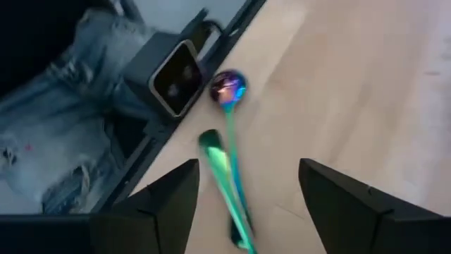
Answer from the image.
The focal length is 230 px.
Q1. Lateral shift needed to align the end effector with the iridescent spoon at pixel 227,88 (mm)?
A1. 10 millimeters to the left, approximately.

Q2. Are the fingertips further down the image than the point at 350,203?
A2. No.

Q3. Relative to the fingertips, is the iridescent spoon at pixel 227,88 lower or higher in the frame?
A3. The iridescent spoon at pixel 227,88 is higher in the frame.

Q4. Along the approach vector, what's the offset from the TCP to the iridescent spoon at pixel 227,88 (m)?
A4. Roughly 0.082 meters ahead of the tips.

